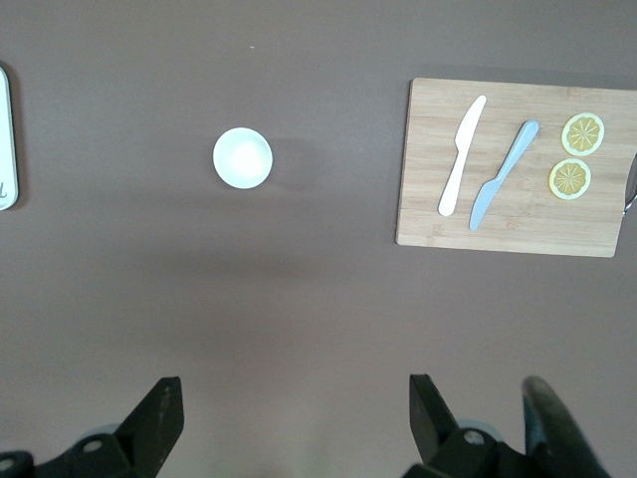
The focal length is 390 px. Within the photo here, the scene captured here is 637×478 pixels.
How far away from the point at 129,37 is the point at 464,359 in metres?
0.71

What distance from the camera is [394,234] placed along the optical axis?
58.9 cm

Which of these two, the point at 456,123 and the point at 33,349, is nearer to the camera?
the point at 456,123

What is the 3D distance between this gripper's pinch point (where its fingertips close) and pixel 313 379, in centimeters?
51.0

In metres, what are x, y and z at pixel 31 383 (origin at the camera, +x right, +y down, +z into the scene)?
(-0.499, 0.247, 0.658)

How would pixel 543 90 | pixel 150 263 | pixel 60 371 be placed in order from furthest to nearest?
1. pixel 60 371
2. pixel 150 263
3. pixel 543 90

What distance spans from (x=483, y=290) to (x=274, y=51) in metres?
0.47

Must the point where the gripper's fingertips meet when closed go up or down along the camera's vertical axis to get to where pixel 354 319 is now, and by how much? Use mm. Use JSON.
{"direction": "down", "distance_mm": 66}

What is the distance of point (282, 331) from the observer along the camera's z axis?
0.63 metres

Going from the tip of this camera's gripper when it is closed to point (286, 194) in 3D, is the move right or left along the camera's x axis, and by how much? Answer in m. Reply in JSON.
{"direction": "left", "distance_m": 0.041}

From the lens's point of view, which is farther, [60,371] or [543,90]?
[60,371]

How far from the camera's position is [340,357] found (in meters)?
0.63

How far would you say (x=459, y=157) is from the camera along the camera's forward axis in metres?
0.55

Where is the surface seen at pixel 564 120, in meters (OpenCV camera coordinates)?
(0.344, -0.169, 0.538)

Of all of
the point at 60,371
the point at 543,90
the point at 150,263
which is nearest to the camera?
the point at 543,90

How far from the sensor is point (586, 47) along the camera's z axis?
52.7 cm

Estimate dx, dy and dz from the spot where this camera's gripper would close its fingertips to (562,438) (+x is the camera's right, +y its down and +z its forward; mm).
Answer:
(71, -11, -70)

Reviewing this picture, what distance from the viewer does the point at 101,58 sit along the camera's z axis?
1.796 feet

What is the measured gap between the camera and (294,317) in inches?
24.45

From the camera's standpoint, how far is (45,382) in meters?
0.66

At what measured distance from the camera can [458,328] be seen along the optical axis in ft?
2.03

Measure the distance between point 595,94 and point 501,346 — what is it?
0.40m

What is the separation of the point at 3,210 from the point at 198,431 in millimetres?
480

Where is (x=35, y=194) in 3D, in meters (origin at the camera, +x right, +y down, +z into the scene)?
(-0.442, -0.071, 0.591)

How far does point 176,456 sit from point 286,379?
0.831 feet

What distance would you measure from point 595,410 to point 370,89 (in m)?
0.64

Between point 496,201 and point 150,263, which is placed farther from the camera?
point 150,263
